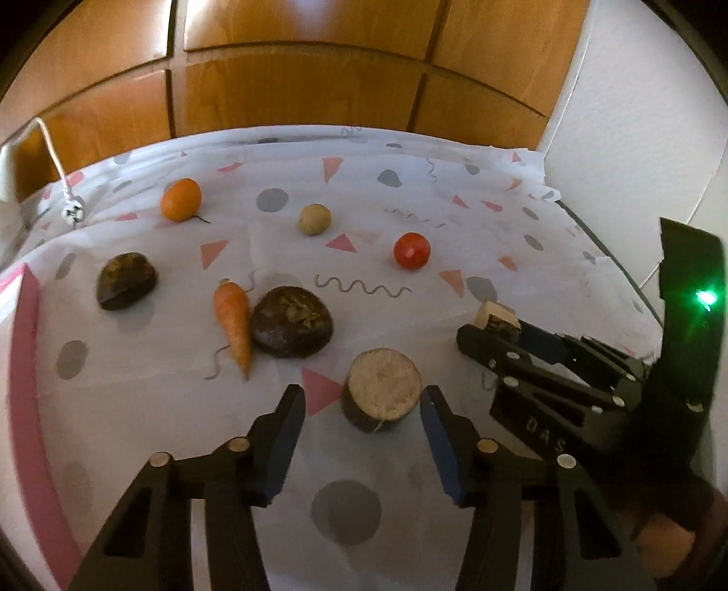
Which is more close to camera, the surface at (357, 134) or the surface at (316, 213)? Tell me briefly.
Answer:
It's the surface at (316, 213).
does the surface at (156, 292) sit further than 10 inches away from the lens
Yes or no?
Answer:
no
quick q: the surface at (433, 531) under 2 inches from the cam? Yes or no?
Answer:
no
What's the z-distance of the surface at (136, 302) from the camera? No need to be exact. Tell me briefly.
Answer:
6 inches from the camera.
